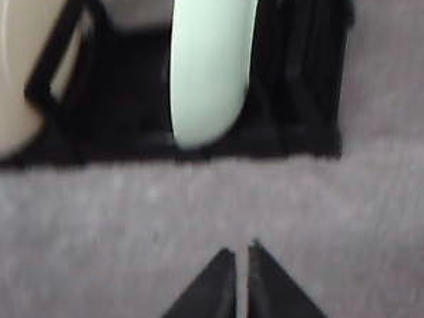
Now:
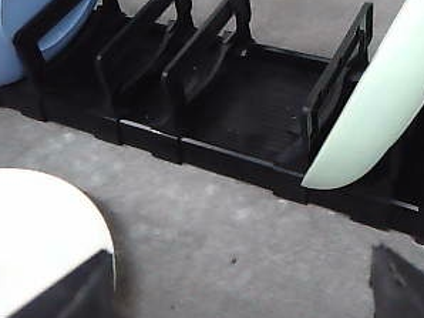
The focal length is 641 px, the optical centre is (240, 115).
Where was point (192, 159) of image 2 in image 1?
[94, 157]
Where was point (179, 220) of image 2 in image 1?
[97, 220]
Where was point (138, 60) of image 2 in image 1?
hidden
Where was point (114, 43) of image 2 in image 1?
out of view
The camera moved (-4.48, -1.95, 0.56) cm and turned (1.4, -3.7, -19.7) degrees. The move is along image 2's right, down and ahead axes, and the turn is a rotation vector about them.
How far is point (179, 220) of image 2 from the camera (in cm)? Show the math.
In image 1: (97, 220)
Lens distortion: small
Corrected for the turn = (97, 220) rotated by (-1.4, 3.7, 19.7) degrees = (109, 187)
Disparity in x = 109 - 179 = -70 px
Pixels from centre = 109 - 240 = -131 px
Depth = (focal length * move right - pixels from centre * move ahead) / disparity = (641 * (-4.48) - (-131) * 0.56) / (-70) = (-2871.68 - (-73.36)) / (-70) = -2798.32 / (-70) = 40.0 cm
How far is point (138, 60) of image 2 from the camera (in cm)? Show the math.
In image 1: hidden, so can't triangulate
Depth by eye: about 47.9 cm
